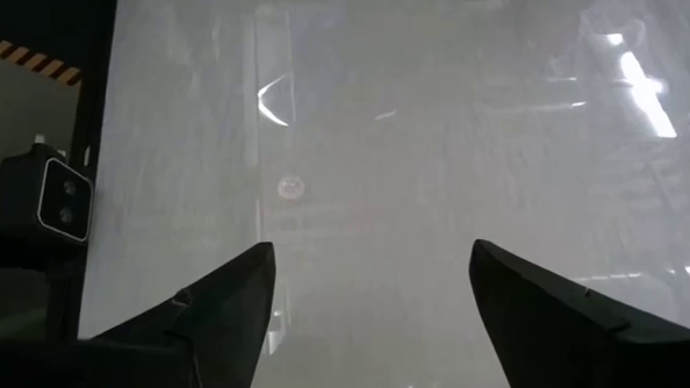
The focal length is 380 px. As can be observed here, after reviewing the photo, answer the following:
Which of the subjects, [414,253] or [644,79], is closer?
[414,253]

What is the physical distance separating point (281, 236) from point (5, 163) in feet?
0.536

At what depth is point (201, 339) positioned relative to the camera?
62 millimetres

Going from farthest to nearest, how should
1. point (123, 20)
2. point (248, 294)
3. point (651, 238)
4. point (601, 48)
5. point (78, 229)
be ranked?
1. point (601, 48)
2. point (123, 20)
3. point (651, 238)
4. point (78, 229)
5. point (248, 294)

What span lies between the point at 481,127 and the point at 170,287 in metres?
0.264

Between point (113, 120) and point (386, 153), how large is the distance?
0.209 metres

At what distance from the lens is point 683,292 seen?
0.272 metres

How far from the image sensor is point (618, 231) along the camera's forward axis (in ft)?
0.940

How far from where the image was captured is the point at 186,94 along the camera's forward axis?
11.79 inches

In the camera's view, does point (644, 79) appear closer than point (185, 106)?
No

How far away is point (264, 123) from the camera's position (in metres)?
0.295

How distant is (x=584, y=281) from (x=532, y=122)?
13.5cm

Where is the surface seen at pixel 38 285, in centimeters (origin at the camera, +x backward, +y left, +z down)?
(-23.3, 19.2, 5.7)

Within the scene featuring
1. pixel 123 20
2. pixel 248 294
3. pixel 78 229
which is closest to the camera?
pixel 248 294

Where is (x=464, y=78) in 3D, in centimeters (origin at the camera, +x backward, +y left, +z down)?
(-33.4, -10.5, -10.2)

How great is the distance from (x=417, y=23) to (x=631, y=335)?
1.148 feet

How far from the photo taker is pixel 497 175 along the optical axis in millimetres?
296

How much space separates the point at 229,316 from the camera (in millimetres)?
72

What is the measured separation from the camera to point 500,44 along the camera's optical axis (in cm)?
35.5

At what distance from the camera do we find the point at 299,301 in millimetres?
244

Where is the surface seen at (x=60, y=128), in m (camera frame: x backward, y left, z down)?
(-0.277, 0.211, -0.049)

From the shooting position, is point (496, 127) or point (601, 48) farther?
point (601, 48)
